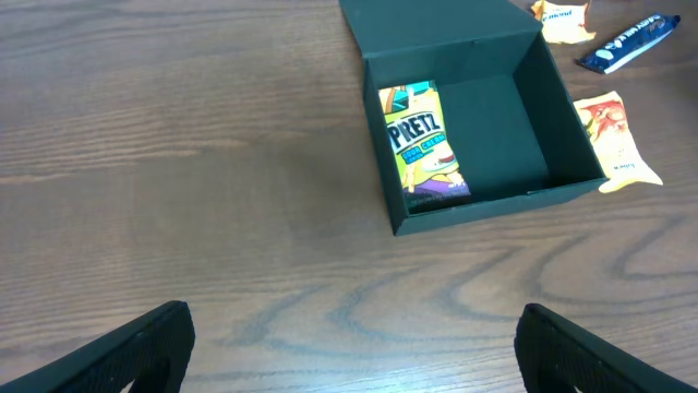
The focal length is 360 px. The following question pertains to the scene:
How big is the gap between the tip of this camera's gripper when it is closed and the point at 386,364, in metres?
0.296

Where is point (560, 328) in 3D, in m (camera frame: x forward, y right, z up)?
(0.078, 0.046, -0.029)

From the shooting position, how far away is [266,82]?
0.457 meters

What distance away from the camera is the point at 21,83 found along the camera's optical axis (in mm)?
461

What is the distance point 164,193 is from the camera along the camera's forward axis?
413 mm

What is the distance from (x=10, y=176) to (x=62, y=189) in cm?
6.9

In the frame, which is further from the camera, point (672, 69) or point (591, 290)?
point (672, 69)

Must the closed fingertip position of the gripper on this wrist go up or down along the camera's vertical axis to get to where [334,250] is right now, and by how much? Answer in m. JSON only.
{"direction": "down", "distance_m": 0.025}

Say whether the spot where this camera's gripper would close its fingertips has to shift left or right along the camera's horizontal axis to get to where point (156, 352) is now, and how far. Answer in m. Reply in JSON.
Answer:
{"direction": "left", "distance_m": 0.043}

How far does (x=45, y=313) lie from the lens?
374mm

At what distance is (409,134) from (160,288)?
0.319 m

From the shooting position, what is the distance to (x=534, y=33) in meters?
0.383

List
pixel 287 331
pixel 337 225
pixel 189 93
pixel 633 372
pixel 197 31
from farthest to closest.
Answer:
pixel 197 31 → pixel 189 93 → pixel 337 225 → pixel 287 331 → pixel 633 372

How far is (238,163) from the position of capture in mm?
423

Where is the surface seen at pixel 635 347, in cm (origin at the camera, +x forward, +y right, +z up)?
(35.8, 28.9, -15.4)

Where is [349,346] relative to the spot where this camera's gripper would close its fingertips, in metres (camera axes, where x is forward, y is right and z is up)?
(0.266, -0.002, -0.119)

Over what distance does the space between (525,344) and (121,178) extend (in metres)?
0.462

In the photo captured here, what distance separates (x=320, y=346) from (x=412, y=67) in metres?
0.319

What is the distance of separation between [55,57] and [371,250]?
1.628ft

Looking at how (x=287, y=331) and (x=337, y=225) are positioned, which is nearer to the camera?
(x=287, y=331)

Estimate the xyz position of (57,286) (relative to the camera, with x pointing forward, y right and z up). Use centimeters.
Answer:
(38.3, -32.2, -9.8)

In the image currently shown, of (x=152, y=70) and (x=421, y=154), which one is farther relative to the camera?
(x=152, y=70)

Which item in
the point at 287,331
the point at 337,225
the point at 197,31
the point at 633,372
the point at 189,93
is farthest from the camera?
the point at 197,31

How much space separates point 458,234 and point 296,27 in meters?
0.347

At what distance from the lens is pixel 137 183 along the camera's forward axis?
417 millimetres

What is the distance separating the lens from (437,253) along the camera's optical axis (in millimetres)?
389

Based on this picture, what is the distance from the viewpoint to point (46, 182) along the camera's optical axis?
41.9 centimetres
